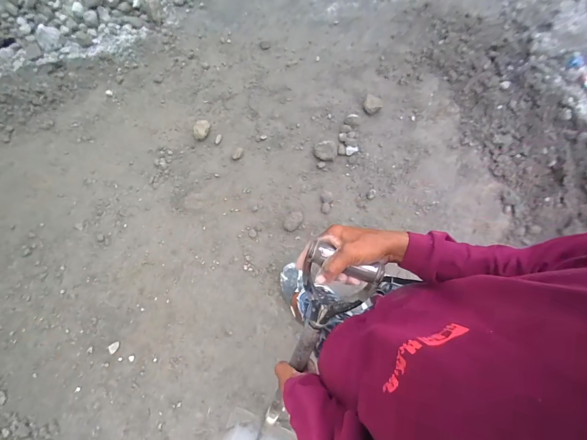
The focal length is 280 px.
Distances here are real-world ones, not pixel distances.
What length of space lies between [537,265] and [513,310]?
7.84 inches

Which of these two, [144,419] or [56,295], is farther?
[56,295]

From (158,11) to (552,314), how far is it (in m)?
2.56

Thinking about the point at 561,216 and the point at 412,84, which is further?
the point at 412,84

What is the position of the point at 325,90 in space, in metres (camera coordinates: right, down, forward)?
(0.197, -0.790, 1.731)

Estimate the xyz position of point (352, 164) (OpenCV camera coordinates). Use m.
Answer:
(0.323, -0.306, 1.561)

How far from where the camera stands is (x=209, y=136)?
167.4 cm

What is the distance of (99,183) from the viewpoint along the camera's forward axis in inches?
63.20

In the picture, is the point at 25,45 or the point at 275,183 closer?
the point at 275,183

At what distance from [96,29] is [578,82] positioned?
2829 millimetres

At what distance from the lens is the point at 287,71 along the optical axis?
1.81 metres

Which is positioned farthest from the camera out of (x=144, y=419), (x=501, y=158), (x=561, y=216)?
(x=501, y=158)

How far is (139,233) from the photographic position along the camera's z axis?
58.04 inches

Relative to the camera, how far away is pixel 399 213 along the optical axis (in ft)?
4.93

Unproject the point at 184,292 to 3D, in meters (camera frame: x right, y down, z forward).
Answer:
(-0.529, 0.350, 1.375)

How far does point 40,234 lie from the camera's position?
1533mm

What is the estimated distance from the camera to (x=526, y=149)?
1530mm

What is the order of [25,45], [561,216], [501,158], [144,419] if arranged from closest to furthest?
[144,419], [561,216], [501,158], [25,45]

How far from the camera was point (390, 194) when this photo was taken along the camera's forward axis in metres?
1.53

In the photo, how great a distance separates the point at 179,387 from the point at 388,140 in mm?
1640

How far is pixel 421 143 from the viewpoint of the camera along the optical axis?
1.65m

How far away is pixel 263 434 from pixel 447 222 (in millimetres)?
1272

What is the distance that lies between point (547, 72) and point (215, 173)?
1.90 metres
